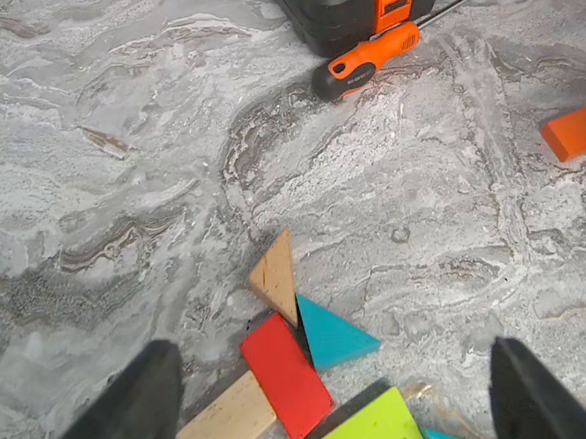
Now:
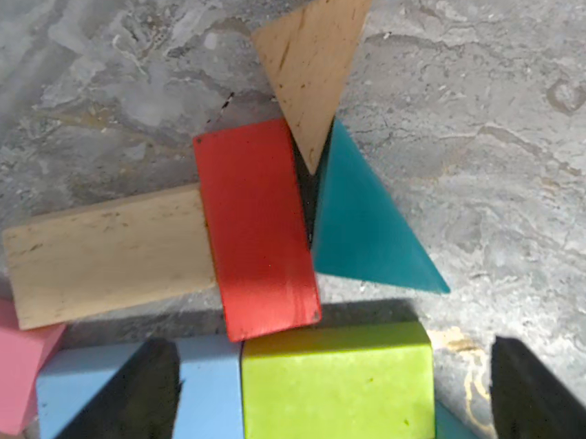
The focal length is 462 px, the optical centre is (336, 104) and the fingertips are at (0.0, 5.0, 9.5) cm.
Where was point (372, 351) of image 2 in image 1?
[368, 406]
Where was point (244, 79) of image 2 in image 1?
[252, 310]
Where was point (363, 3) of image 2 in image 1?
[288, 241]
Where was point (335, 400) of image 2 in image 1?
out of view
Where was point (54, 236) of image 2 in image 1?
[187, 436]
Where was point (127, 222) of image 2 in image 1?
[221, 406]
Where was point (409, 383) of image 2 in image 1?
[395, 414]
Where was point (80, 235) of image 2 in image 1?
[200, 428]
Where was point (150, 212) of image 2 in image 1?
[230, 394]
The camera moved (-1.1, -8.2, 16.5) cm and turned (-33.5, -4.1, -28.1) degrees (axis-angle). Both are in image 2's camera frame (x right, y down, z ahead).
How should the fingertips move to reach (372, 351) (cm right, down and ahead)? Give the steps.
In image 1: (368, 406)
Lens distortion: small
With the camera's turn undone = (368, 406) rotated by (33.5, 4.1, 28.1) degrees = (330, 101)
Disparity in y = 101 - 351 = -250 px
Pixels from centre = 101 - 104 = -3 px
Depth = (focal length · move down - pixels from centre · move ahead) / disparity = (462 · (-8.2) - (-3) · 16.5) / (-250) = (-3788.4 - (-49.5)) / (-250) = -3738.9 / (-250) = 15.0 cm
Right of the camera ≈ 1.2 cm
Down from the camera ≈ 7.5 cm
From the fingertips = (right, down, depth) - fingertips = (1.2, 7.5, 15.0) - (0.0, 5.0, 9.5) = (1.2, 2.5, 5.5) cm
Is that point where the fingertips would close? no
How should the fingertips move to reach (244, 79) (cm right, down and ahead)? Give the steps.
In image 1: (252, 310)
Lens distortion: small, but non-square pixels can throw off triangulation
Depth ≈ 15.5 cm
Right of the camera = (x - centre x) · depth / focal length = (244 - 336) · 15.5 / 462 = -3.1 cm
Down from the camera = (y - centre y) · depth / focal length = (79 - 104) · 15.5 / 462 = -0.8 cm
From the fingertips = (right, down, depth) - fingertips = (-3.1, -0.8, 15.5) - (0.0, 5.0, 9.5) = (-3.1, -5.8, 6.0) cm
Is that point where the fingertips would close? no
